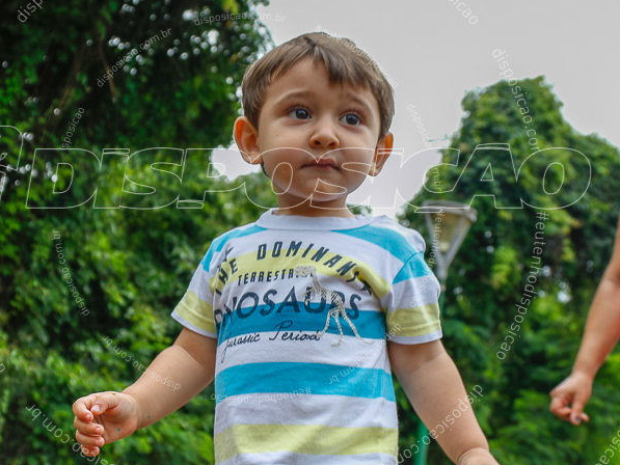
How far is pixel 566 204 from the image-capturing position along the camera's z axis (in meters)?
5.18

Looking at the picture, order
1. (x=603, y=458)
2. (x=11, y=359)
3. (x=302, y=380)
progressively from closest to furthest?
(x=302, y=380)
(x=11, y=359)
(x=603, y=458)

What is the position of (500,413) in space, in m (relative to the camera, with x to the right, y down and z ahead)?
(1.30, 1.25, 6.03)

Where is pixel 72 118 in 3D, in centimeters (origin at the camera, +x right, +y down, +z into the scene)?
(-129, -62, 455)

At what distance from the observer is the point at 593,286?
259 inches

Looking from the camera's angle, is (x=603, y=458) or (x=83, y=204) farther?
(x=603, y=458)

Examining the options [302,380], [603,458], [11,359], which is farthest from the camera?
[603,458]

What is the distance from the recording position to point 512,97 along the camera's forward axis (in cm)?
488

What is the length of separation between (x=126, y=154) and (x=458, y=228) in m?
1.87

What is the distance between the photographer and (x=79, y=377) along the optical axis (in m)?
4.44

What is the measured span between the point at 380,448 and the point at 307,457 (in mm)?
115

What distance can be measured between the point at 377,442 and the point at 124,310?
3.90 metres

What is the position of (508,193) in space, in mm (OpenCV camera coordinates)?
(1297, -258, 5708)

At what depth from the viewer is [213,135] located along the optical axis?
5159mm

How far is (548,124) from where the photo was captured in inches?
188

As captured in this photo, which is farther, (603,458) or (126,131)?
(603,458)

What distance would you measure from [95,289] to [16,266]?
65 cm

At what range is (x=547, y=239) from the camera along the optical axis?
6224 millimetres

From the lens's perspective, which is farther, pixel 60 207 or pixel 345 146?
pixel 60 207

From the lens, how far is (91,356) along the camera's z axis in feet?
15.8

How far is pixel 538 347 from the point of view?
20.0 feet

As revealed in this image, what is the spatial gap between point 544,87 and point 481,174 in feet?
4.25

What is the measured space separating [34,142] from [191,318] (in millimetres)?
3078
